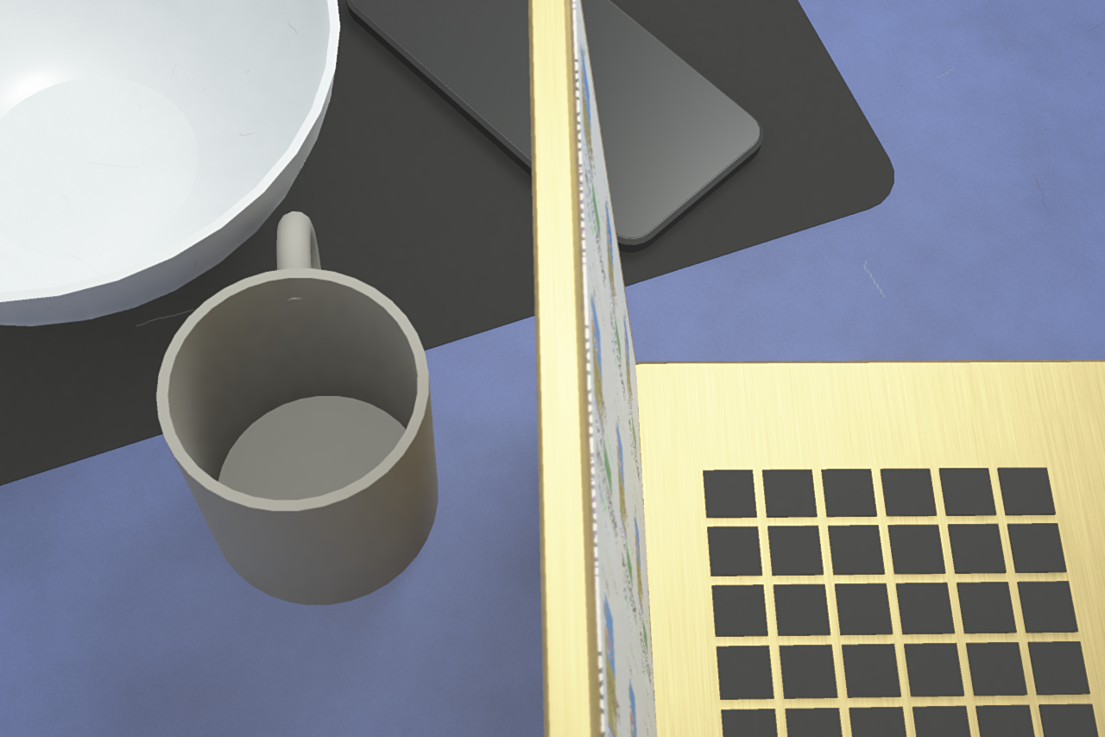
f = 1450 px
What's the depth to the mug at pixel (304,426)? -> around 469 millimeters
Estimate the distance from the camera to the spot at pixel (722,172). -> around 515 millimeters
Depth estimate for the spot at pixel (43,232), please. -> around 498 millimeters
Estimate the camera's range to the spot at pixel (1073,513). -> around 458 millimeters
